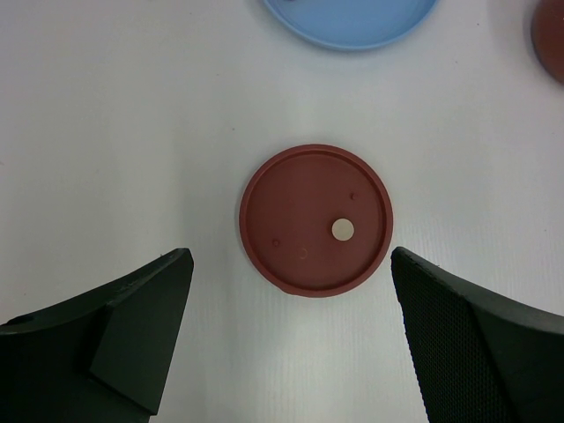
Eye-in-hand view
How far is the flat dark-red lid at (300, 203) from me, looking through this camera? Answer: Around 33.0 cm
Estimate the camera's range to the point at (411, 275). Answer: Around 12.4 cm
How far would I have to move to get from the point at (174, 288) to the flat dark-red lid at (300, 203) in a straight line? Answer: Around 21.1 cm
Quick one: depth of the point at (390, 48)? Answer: Around 35.6 cm
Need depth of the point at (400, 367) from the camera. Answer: Around 32.1 cm
